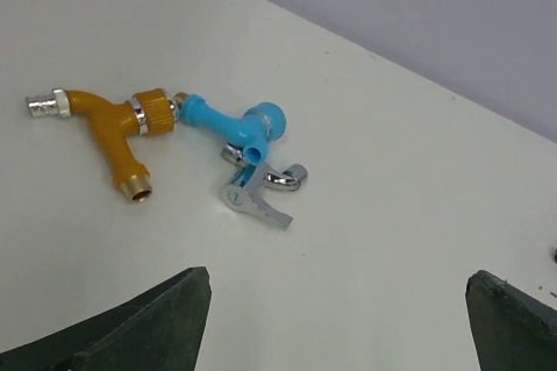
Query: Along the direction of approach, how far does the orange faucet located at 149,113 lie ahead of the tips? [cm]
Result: approximately 23.1 cm
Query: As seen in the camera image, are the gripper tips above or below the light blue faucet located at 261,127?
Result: below
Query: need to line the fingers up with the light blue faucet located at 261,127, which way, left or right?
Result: left
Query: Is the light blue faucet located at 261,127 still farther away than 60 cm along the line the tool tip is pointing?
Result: no
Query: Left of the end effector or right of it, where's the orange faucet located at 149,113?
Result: left
